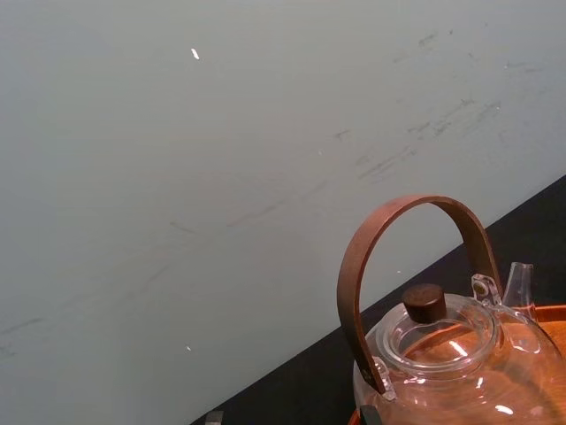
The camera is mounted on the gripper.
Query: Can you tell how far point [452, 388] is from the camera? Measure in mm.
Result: around 196 mm
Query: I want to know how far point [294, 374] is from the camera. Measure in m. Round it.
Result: around 0.42 m
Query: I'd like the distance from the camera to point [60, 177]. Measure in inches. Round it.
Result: around 14 in
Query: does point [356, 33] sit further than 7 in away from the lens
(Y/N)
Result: Y
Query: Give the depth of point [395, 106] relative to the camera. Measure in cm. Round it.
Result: around 43 cm
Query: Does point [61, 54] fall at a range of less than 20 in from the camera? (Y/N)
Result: Y
